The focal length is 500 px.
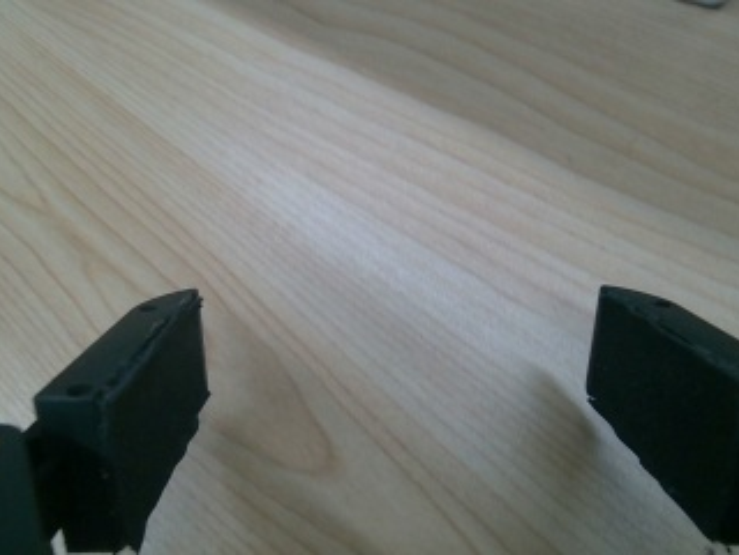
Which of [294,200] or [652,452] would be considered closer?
[652,452]

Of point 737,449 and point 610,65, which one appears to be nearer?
point 737,449

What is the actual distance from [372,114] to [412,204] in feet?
0.115

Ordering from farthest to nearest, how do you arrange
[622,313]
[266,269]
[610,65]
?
[610,65] > [266,269] > [622,313]

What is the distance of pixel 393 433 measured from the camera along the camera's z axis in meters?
0.105

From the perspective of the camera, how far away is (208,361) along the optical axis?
11.3 cm

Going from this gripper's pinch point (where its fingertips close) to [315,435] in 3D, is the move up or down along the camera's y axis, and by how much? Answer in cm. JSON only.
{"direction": "down", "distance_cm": 2.7}

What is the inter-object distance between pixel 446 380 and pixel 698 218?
0.081 m

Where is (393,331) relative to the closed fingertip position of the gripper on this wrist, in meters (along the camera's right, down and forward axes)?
(0.000, 0.006, 0.004)

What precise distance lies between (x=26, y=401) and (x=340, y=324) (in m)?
0.071

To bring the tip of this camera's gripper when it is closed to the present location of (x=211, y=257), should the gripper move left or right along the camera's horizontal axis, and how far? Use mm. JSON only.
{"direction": "left", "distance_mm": 45}

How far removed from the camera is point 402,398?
109 mm

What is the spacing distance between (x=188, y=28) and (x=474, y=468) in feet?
0.541

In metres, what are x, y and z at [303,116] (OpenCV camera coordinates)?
(-0.020, -0.048, 0.150)

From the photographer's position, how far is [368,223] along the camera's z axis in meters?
0.131

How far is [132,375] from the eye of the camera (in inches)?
2.50

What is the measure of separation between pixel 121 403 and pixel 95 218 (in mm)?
89

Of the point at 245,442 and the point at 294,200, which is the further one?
the point at 294,200

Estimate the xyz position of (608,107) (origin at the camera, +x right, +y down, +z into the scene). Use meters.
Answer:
(0.071, -0.051, 0.151)

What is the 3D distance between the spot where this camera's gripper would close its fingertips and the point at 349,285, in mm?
15

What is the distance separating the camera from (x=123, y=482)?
60 millimetres

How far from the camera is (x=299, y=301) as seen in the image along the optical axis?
0.394 feet

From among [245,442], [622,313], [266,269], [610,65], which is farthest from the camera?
[610,65]

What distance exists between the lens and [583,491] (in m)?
0.100

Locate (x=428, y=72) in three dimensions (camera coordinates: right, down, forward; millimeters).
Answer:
(19, -65, 159)

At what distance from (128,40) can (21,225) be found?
77mm

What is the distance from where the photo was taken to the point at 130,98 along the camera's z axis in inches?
6.06
